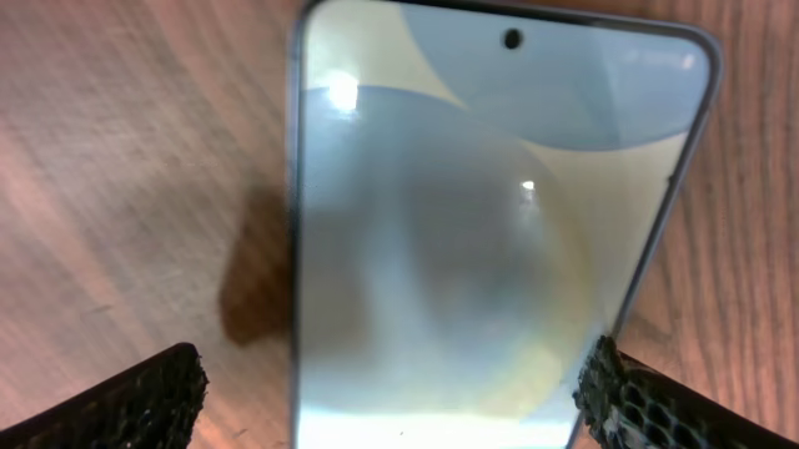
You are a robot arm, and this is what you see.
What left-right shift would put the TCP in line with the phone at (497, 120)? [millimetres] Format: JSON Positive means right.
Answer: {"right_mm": 19}
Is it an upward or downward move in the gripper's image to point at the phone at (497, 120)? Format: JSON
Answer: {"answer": "up"}
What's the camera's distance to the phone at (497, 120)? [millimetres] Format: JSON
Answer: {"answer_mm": 75}
